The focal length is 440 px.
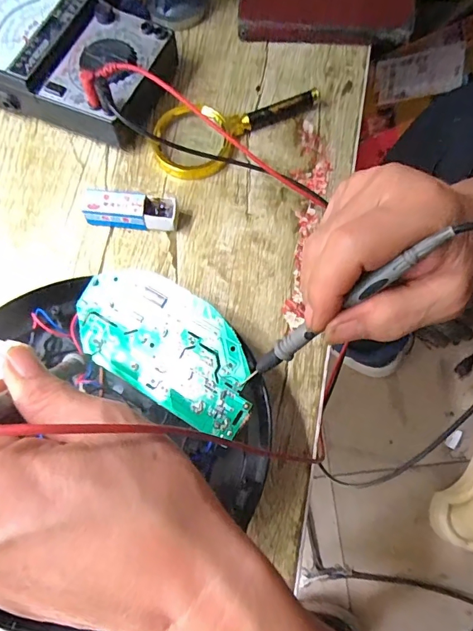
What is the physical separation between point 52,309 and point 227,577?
0.785 ft

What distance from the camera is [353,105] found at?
0.420 meters

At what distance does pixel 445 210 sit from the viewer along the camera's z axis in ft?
0.671

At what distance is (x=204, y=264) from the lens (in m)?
0.363

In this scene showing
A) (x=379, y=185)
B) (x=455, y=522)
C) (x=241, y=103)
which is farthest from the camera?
(x=455, y=522)

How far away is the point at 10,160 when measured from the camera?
0.402 metres

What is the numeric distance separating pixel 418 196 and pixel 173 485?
167mm

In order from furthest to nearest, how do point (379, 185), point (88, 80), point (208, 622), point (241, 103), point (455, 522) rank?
point (455, 522)
point (241, 103)
point (88, 80)
point (379, 185)
point (208, 622)

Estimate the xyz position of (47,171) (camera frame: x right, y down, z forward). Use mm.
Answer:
(-163, -123, 395)

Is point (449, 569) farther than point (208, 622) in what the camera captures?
Yes

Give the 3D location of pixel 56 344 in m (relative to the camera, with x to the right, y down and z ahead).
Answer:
(-0.132, 0.022, 0.326)

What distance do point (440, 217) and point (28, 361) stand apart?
0.650 ft

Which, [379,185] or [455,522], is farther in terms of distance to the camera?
[455,522]

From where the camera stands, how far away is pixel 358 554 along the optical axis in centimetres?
70.1

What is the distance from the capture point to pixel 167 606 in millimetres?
140

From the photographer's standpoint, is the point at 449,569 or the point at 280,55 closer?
the point at 280,55

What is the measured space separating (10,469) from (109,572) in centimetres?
4.8

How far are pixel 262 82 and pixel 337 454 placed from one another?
0.591 m

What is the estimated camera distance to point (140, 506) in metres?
0.147

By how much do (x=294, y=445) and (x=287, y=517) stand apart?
0.050 metres

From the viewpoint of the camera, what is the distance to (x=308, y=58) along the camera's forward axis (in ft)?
1.427

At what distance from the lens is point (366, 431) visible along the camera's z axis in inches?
30.58

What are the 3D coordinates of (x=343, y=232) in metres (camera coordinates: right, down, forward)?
(0.050, -0.038, 0.207)
